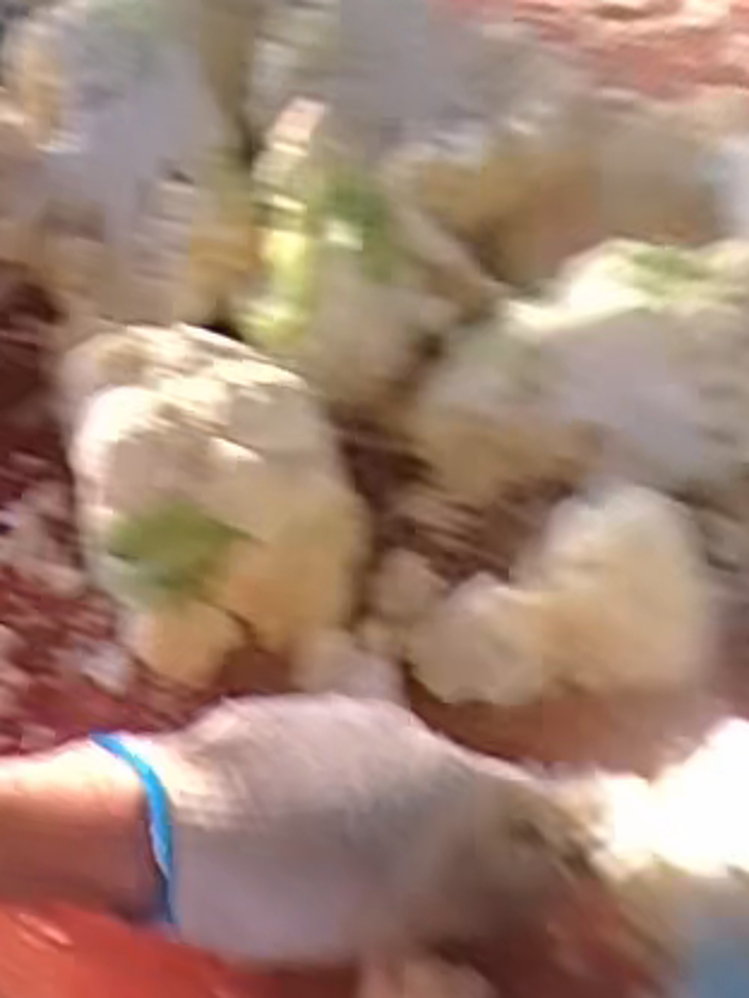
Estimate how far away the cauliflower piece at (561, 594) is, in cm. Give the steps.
Edge pixels: (406, 664), (706, 563)
Real size ≈ 11.4 cm
Apparent size = √((706 - 406)² + (664 - 563)²) = 317 px
Focal length ≈ 1340 px
Distance = focal length · real size / apparent size = 1340 · 11.4 / 317 = 48.2 cm
